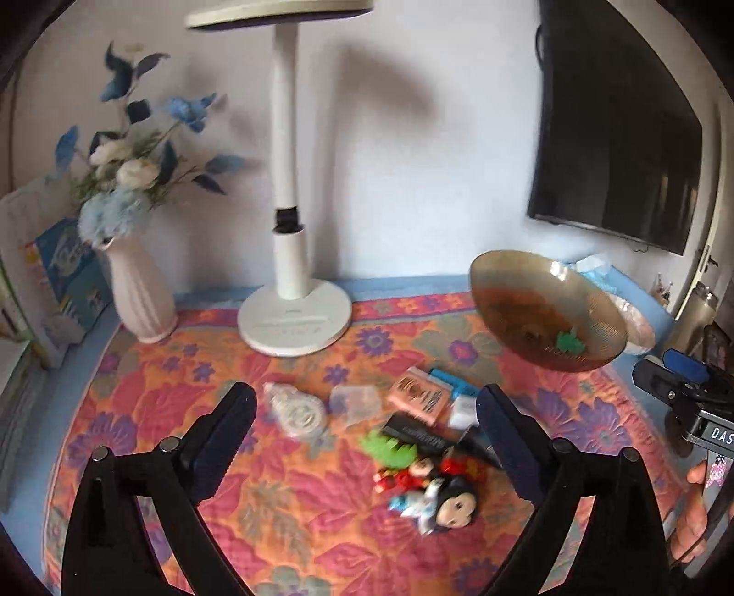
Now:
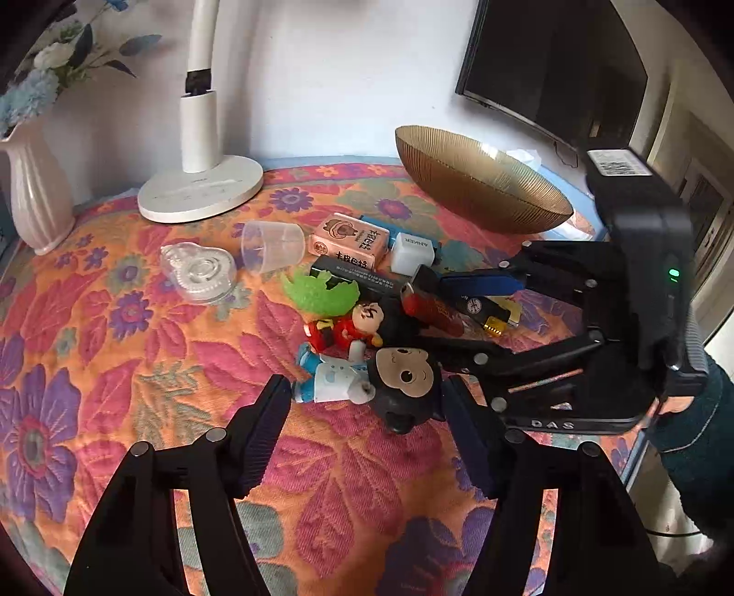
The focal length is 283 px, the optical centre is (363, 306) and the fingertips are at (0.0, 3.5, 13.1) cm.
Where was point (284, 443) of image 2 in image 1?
[344, 547]
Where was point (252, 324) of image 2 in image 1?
[336, 464]
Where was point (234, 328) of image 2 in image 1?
[322, 465]
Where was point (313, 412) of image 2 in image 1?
[369, 531]
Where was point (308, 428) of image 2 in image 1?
[363, 540]
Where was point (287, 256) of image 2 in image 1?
[367, 414]
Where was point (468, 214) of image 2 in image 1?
[529, 354]
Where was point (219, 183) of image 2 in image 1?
[311, 318]
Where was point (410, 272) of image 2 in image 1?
[463, 428]
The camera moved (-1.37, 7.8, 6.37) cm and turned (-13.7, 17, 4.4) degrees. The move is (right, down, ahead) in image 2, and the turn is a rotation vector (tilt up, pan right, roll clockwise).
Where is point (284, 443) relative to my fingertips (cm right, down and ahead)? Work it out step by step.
Same point in image 1: (344, 547)
Lens distortion: too large to triangulate
Depth ≈ 12.4 cm
Right of the camera ≈ -3.9 cm
Down from the camera ≈ 6.8 cm
Offset = (right, down, depth) - fingertips = (-3.9, 6.8, 12.4) - (0.0, 3.5, 13.1) = (-3.9, 3.3, -0.7) cm
Between the fingers? no
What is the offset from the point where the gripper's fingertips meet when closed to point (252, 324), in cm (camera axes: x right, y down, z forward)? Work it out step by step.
Same point in image 1: (336, 464)
Lens distortion: too large to triangulate
Depth ≈ 16.8 cm
Right of the camera ≈ -7.0 cm
Down from the camera ≈ 1.1 cm
Offset = (right, down, depth) - fingertips = (-7.0, 1.1, 16.8) - (0.0, 3.5, 13.1) = (-7.0, -2.4, 3.7) cm
Between the fingers? no
